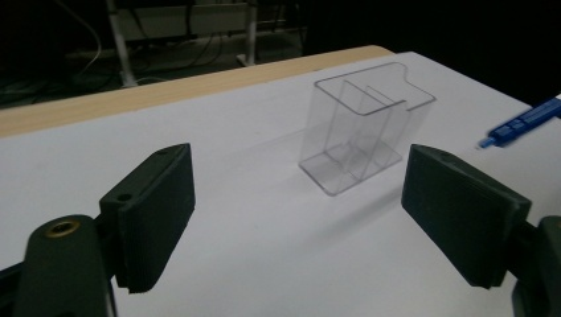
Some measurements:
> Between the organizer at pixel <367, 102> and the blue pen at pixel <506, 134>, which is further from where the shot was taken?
The organizer sits farther back.
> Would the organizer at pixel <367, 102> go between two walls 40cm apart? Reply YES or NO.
YES.
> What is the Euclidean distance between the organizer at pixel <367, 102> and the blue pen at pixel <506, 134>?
Approximately 16.7cm.
